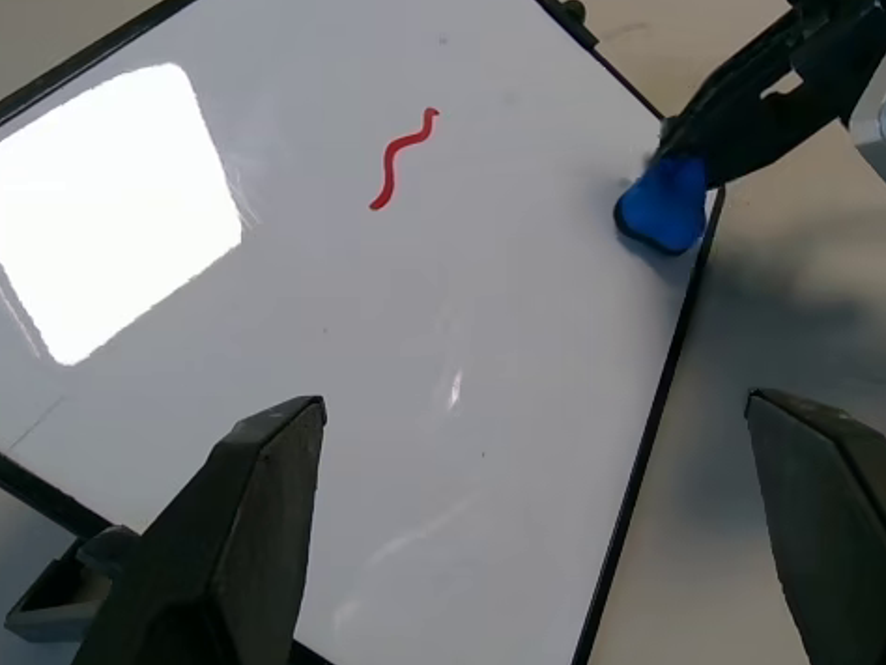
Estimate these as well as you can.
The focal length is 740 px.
Between the blue eraser near (x=660, y=210) and the board near (x=157, y=256), the nearer to the camera turns out to be the board.
For the blue eraser near (x=660, y=210), the width is 0.038 meters.
A string stretched from the blue eraser near (x=660, y=210) to the board near (x=157, y=256) would measure 0.194 meters.
